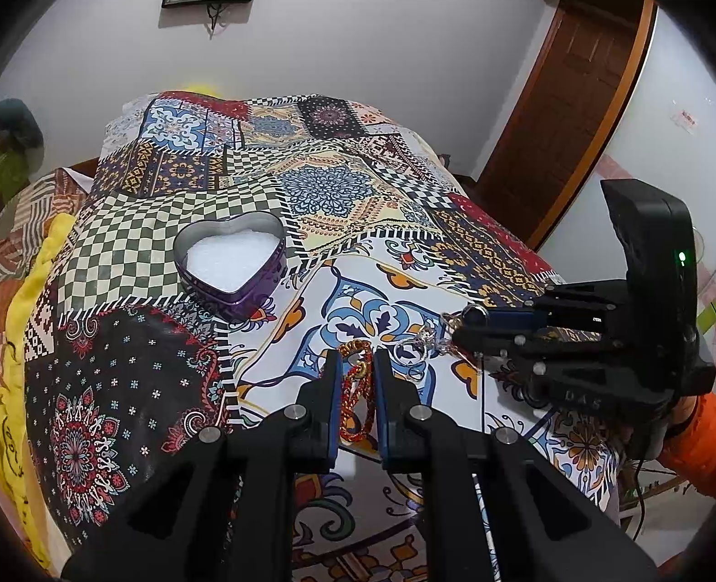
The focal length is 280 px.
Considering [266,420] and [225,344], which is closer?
[266,420]

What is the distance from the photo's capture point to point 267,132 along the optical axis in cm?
54.8

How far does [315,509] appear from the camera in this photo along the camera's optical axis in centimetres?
9.2

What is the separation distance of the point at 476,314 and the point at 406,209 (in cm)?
17.3

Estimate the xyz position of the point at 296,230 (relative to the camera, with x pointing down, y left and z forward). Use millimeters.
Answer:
(-62, 64, 281)

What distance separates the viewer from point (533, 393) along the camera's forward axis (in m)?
0.118

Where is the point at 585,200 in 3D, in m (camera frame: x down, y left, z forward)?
(-0.391, -0.986, 0.868)

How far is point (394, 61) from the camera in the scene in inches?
44.55

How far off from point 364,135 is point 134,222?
1.885 feet

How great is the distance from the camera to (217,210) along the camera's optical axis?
27.2 cm

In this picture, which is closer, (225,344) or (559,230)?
(225,344)

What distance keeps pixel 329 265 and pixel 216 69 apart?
1303 millimetres

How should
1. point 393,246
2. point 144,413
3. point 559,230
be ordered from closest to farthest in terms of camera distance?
1. point 144,413
2. point 393,246
3. point 559,230

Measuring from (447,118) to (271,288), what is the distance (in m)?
1.906

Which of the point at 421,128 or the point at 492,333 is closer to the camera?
the point at 492,333

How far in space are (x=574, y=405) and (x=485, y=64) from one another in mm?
2087

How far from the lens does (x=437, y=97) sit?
141.0 cm

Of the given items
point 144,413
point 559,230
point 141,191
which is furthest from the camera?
point 559,230

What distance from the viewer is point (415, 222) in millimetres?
299

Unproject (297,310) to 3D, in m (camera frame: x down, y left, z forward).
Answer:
(0.014, 0.044, 0.199)

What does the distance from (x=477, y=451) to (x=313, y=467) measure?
4.7 centimetres

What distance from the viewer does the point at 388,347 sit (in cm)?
17.5

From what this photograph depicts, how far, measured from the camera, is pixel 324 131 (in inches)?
24.28
